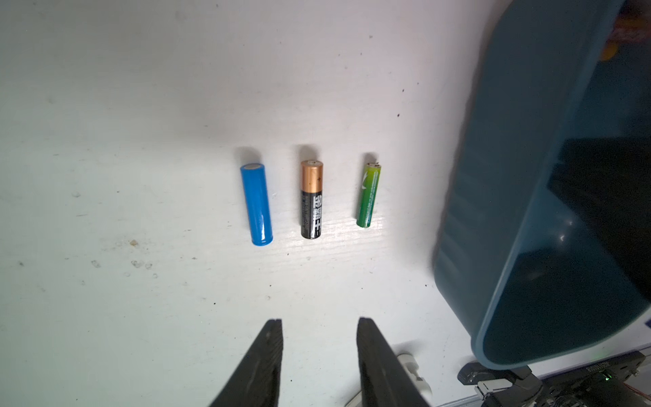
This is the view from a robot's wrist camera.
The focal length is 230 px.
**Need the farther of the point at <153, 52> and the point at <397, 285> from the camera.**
The point at <397, 285>.

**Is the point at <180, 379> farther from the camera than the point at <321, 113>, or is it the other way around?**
The point at <180, 379>.

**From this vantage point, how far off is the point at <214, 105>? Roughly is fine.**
12 centimetres.

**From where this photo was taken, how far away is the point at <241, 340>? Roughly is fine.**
19 centimetres.

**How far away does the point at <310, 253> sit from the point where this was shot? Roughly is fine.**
17 centimetres.

